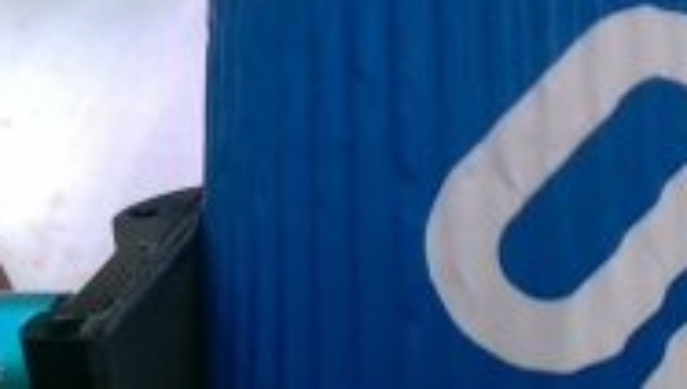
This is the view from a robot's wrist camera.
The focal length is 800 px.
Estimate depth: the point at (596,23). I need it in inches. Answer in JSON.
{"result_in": 2.6}
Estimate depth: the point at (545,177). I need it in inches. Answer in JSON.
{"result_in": 2.7}
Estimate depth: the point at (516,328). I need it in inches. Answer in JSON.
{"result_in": 2.7}
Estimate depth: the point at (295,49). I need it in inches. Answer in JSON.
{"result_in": 2.9}
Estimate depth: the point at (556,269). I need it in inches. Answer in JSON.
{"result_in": 2.7}
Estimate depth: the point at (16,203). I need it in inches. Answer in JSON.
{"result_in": 9.9}
